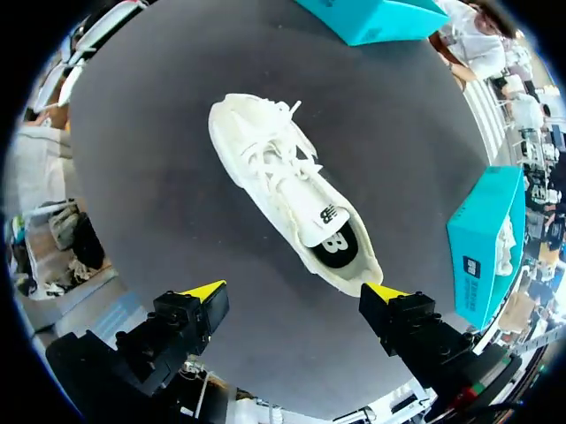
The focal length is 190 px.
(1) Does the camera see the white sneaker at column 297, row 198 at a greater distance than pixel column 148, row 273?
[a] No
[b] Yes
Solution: [a] No
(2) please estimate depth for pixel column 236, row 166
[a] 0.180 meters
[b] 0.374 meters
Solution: [a] 0.180 meters
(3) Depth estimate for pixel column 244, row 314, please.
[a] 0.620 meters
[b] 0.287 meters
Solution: [b] 0.287 meters
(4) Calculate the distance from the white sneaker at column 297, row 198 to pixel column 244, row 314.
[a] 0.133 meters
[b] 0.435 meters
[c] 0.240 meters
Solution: [c] 0.240 meters
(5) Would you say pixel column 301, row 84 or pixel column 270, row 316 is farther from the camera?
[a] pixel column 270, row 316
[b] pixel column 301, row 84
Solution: [a] pixel column 270, row 316
